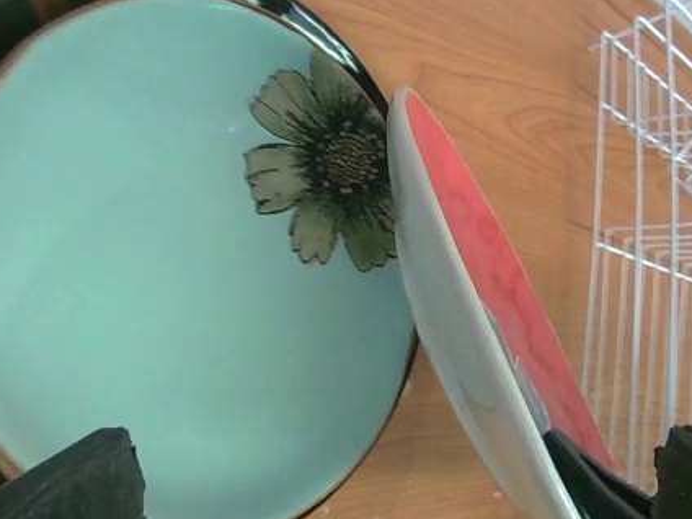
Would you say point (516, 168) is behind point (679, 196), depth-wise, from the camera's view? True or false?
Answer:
False.
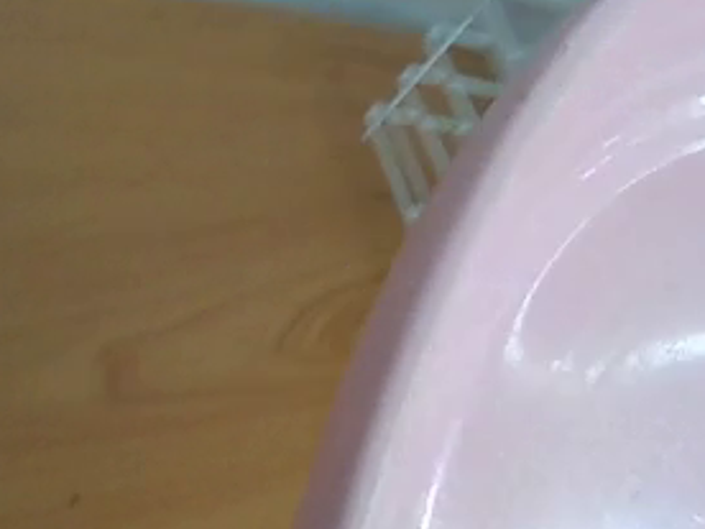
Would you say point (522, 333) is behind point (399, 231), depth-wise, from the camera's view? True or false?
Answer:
False.
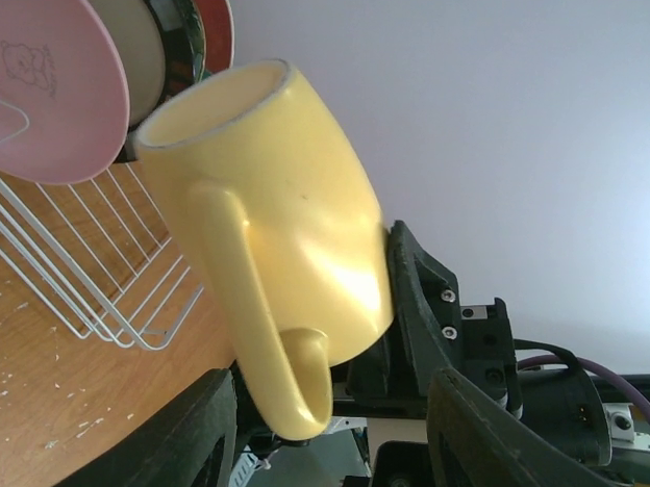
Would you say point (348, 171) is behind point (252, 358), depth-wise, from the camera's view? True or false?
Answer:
True.
